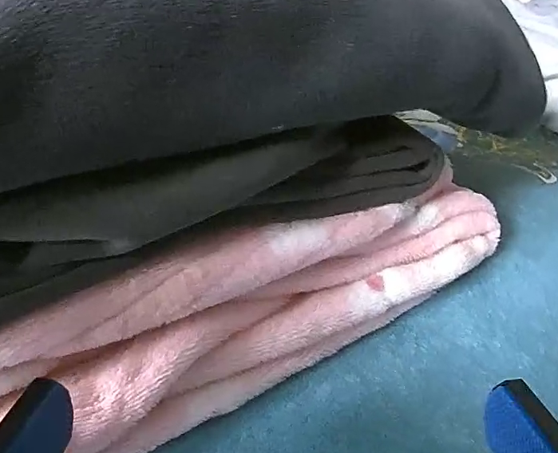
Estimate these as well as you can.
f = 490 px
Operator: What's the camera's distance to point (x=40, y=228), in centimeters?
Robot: approx. 12.0 cm
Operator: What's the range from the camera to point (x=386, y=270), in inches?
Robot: approx. 8.2 in
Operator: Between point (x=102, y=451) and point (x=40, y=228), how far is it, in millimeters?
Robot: approx. 75 mm
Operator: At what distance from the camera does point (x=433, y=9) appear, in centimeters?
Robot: approx. 15.8 cm
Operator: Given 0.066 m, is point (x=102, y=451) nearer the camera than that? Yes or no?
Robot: no
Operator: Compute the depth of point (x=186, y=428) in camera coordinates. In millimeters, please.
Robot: approx. 157 mm
